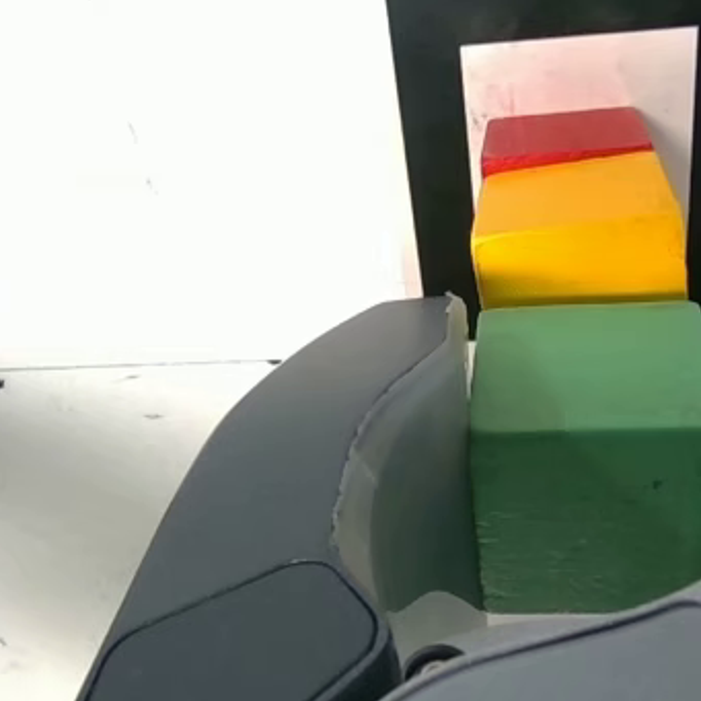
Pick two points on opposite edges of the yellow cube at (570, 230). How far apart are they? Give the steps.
Real size ≈ 3.9 cm
Edges: (473, 236), (682, 225)
Size in pixels = sqrt((682 - 473)^2 + (236 - 225)^2) = 209 px
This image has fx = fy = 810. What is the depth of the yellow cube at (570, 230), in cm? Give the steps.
Distance = focal length * real size / size in pixels = 810 * 3.9 / 209 = 15.1 cm
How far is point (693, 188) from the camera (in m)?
0.226
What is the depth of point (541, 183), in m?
0.174
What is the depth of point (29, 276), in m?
0.256
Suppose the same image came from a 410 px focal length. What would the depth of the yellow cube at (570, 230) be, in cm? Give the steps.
Distance = focal length * real size / size in pixels = 410 * 3.9 / 209 = 7.7 cm
